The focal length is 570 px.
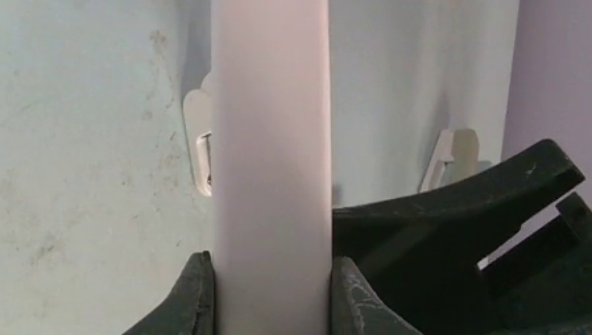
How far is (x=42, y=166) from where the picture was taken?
0.859ft

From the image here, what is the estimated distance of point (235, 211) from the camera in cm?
12.8

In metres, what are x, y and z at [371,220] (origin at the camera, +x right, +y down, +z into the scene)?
(0.026, 0.019, 0.195)

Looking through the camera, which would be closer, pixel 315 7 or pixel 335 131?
pixel 315 7

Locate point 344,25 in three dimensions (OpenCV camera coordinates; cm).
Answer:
(3.9, -11.3, 46.1)

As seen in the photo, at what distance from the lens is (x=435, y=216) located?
196mm

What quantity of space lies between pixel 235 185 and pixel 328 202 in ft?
0.073

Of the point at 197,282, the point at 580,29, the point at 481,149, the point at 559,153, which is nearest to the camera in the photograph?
the point at 197,282

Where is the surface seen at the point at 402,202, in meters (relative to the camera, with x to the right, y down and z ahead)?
(0.038, 0.013, 0.205)

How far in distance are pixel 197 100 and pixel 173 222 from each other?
0.071 meters

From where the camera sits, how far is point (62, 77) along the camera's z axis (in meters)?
0.268

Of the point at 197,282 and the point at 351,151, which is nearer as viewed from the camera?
the point at 197,282

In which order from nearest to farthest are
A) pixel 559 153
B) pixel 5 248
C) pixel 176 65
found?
1. pixel 559 153
2. pixel 5 248
3. pixel 176 65

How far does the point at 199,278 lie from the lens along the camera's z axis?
0.118 m

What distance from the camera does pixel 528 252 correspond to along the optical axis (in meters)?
0.207

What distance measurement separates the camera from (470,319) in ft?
0.646

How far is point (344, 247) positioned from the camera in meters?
0.196

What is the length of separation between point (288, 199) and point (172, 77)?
0.696ft

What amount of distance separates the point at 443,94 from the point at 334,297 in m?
0.545

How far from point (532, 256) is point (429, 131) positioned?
40.7 centimetres

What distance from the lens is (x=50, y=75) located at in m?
0.264

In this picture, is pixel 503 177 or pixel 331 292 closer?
pixel 331 292

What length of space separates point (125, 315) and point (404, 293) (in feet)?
0.544
